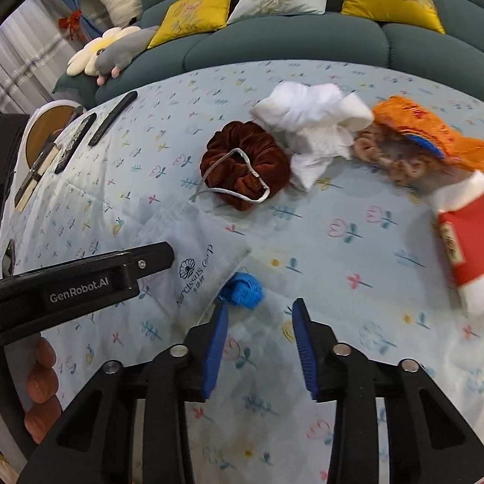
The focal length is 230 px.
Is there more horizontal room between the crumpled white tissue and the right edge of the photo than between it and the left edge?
no
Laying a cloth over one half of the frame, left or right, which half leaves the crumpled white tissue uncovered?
left
